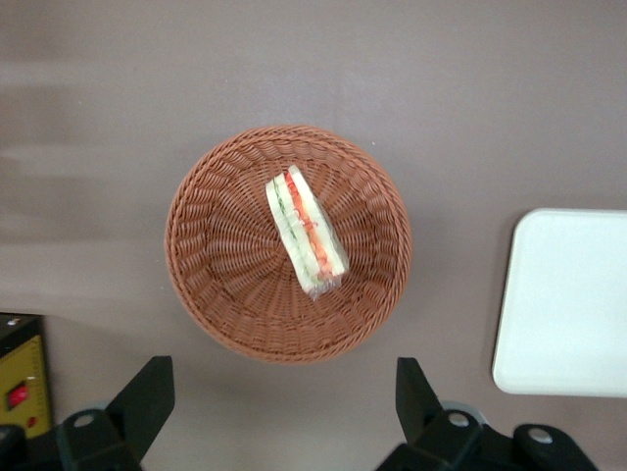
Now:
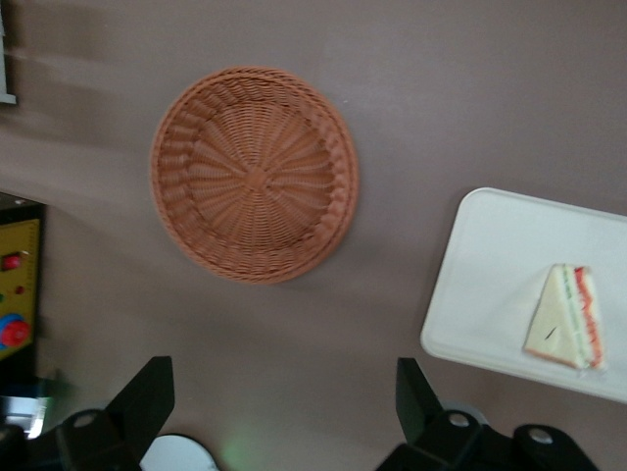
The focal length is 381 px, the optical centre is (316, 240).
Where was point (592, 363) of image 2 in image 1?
out of view
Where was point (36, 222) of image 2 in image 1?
[37, 339]
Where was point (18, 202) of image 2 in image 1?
[11, 323]
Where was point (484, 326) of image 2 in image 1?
[556, 351]
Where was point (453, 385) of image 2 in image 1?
[532, 416]
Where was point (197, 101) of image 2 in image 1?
[210, 174]
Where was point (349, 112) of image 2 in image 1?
[379, 154]
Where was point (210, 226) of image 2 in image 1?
[242, 305]
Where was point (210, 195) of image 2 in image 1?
[237, 272]
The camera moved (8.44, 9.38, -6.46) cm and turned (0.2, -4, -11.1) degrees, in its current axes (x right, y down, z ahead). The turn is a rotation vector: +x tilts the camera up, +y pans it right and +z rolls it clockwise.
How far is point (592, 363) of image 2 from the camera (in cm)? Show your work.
Match in image 1: out of view, so can't triangulate
Depth by eye ≈ 54.2 cm
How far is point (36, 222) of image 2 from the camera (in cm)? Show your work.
Match in image 1: (37, 339)
Lens distortion: small
Corrected for the turn = (37, 339) rotated by (-0.2, 4, 11.1) degrees = (63, 285)
Shift in y = 285 - 222 = 63 px
Pixels from centre = 285 - 240 = 45 px
Depth = (focal length * move down - pixels from centre * move ahead) / shift = (381 * 9.38 - 45 * (-6.46)) / 63 = (3573.78 - (-290.7)) / 63 = 3864.48 / 63 = 61.3 cm
